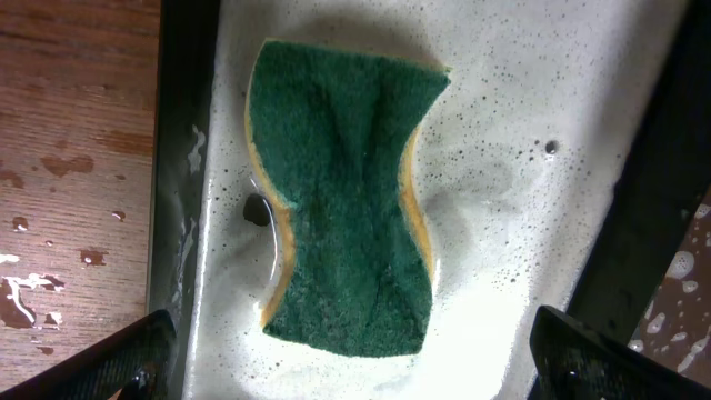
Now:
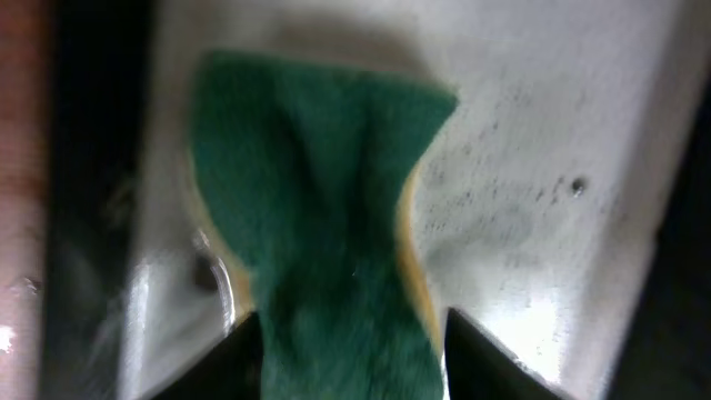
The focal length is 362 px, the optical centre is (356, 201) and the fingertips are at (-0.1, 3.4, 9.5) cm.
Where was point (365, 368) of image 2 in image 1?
[374, 279]
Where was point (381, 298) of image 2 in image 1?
[387, 226]
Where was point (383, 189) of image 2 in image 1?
[391, 145]
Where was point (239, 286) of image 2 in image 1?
[280, 216]
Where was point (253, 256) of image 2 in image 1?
[293, 193]
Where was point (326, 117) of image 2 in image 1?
[350, 91]
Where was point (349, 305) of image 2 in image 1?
[363, 230]
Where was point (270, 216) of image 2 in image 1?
[307, 164]
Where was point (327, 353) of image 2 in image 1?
[346, 266]
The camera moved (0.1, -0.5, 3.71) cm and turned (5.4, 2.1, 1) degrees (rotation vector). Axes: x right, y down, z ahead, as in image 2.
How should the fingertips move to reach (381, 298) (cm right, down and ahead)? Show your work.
Match in image 1: (387, 226)
Lens distortion: small
With the camera's turn undone = (387, 226) rotated by (-5.4, -2.1, -1) degrees = (375, 260)
Parallax in y = 260 − 298 = -38 px
Pixels from centre = 260 − 201 = 59 px
Depth = (focal length × move down − pixels from centre × move ahead) / parallax = (362 × (-0.5) − 59 × 3.71) / (-38) = (-181 − 218.89) / (-38) = -399.89 / (-38) = 10.5 cm
Right of the camera = (x − centre x) × depth / focal length = (381 − 356) × 10.5 / 362 = 0.7 cm
Down from the camera = (y − centre y) × depth / focal length = (298 − 201) × 10.5 / 362 = 2.8 cm
From the fingertips = (right, down, depth) − fingertips = (0.7, 2.8, 10.5) − (-0.1, 3.4, 9.5) = (0.8, -0.6, 1.0) cm
Is that point where the fingertips would close? maybe
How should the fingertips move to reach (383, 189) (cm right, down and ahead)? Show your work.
Match in image 1: (391, 145)
Lens distortion: small
With the camera's turn undone = (391, 145) rotated by (-5.4, -2.1, -1) degrees = (377, 179)
Parallax in y = 179 − 189 = -10 px
Pixels from centre = 179 − 201 = -22 px
Depth = (focal length × move down − pixels from centre × move ahead) / parallax = (362 × (-0.5) − (-22) × 3.71) / (-10) = (-181 − (-81.62)) / (-10) = -99.38 / (-10) = 9.9 cm
Right of the camera = (x − centre x) × depth / focal length = (383 − 356) × 9.9 / 362 = 0.7 cm
Down from the camera = (y − centre y) × depth / focal length = (189 − 201) × 9.9 / 362 = -0.3 cm
From the fingertips = (right, down, depth) − fingertips = (0.7, -0.3, 9.9) − (-0.1, 3.4, 9.5) = (0.8, -3.7, 0.4) cm
Is that point where the fingertips would close? no
